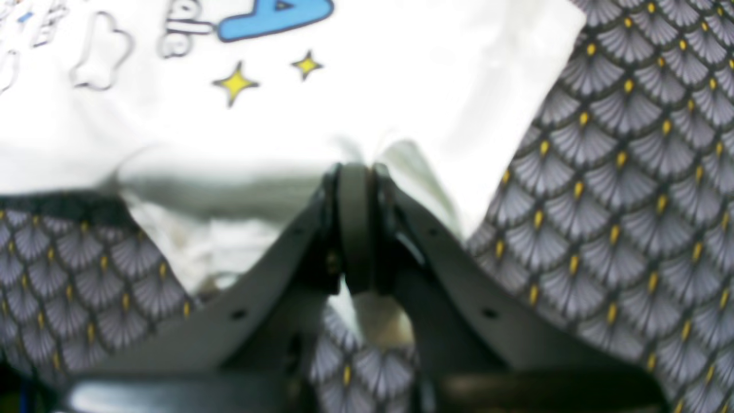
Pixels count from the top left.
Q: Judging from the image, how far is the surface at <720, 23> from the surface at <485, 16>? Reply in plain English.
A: Looks like 5.6 inches.
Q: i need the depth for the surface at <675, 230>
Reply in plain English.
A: Roughly 6.5 inches.
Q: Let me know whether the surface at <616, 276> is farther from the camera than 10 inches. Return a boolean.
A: False
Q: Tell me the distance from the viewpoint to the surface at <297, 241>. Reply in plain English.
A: 3.1 inches, roughly.
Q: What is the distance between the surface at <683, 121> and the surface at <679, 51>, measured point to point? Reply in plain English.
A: I'd say 1.7 inches.
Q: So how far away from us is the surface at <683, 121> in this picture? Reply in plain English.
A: It's 6.7 inches away.
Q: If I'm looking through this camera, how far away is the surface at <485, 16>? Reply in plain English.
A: Depth: 6.5 inches.
